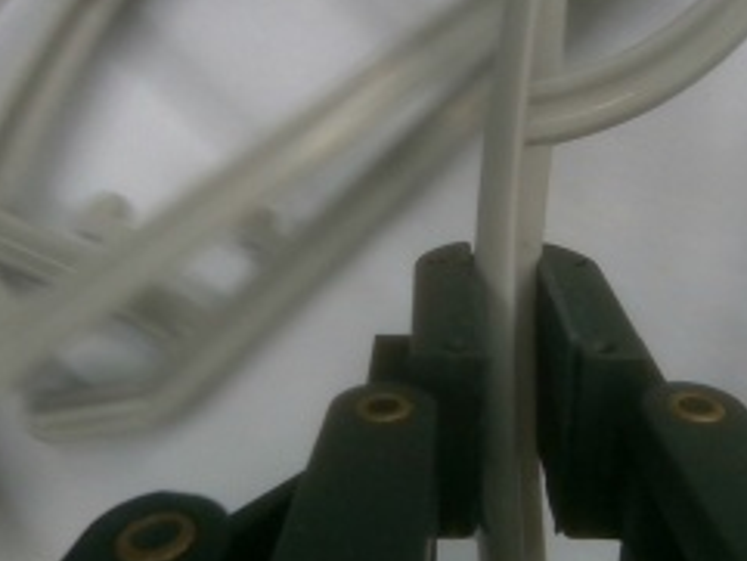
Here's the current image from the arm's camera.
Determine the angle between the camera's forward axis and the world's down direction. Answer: 9 deg
